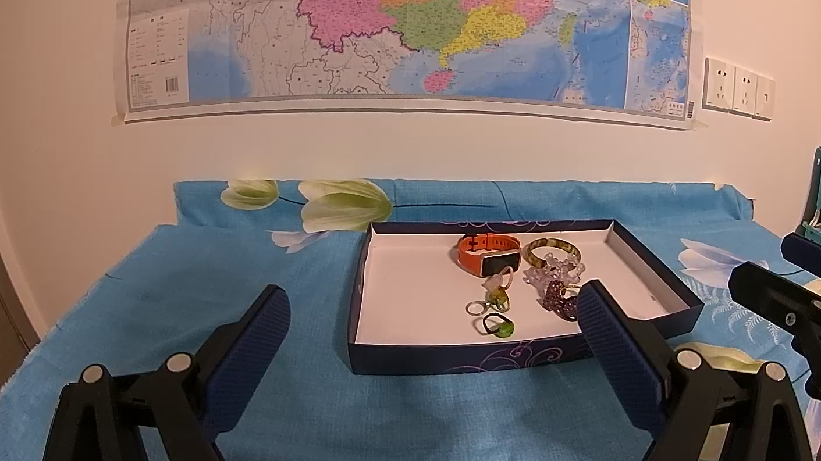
Which is nearest the camera out of the watch and the box?
box
Tell me if the watch would slide into a 40 millimeters opening without touching the sides. Answer yes or no.
No.
